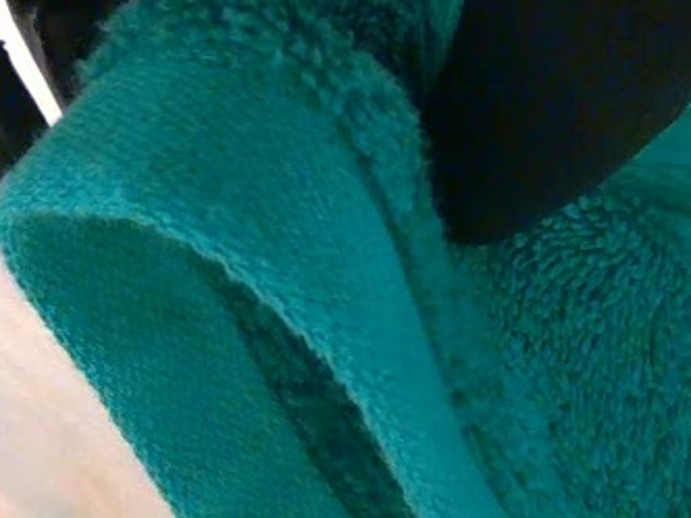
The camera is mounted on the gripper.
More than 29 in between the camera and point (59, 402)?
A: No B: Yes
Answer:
A
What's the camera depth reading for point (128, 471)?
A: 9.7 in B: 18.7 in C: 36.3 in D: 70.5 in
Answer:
B
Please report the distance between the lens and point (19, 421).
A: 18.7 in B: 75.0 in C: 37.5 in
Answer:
A
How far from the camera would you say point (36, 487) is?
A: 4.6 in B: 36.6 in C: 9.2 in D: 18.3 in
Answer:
D
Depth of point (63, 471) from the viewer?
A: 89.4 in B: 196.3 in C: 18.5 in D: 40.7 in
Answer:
C
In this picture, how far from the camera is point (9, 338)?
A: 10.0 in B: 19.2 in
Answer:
B
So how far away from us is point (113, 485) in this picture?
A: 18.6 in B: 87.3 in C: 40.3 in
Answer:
A
